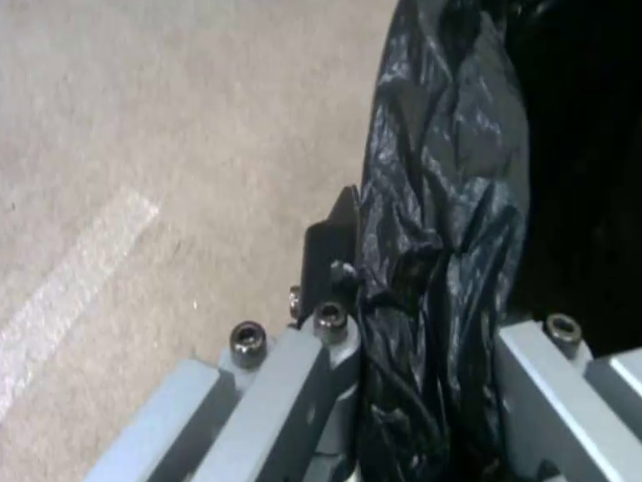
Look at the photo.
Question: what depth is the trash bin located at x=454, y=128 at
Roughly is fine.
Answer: 109mm

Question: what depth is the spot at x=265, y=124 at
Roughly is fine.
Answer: 417mm

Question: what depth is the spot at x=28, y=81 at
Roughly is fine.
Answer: 419mm

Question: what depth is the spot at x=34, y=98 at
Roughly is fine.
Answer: 411mm

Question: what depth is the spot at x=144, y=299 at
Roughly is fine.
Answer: 343mm

